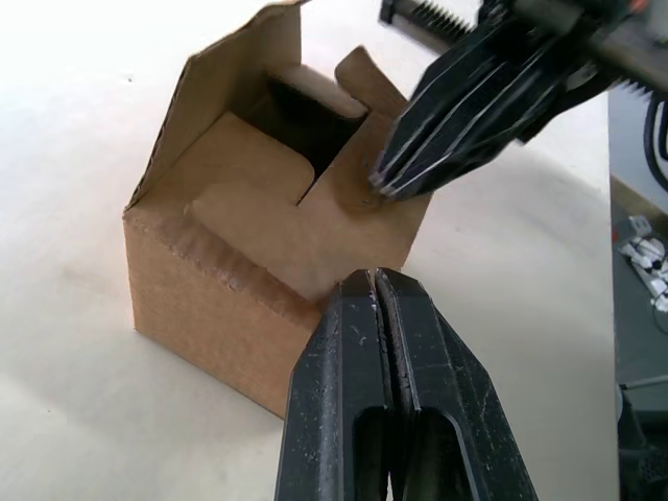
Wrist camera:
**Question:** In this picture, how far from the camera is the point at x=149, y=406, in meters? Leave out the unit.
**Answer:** 0.12

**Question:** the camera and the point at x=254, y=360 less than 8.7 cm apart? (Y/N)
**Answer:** N.

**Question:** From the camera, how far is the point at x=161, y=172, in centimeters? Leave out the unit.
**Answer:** 10

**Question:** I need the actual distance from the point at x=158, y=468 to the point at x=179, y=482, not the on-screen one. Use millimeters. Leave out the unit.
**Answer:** 7

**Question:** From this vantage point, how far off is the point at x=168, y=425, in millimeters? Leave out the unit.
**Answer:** 123

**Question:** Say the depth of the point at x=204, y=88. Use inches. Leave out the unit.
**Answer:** 4

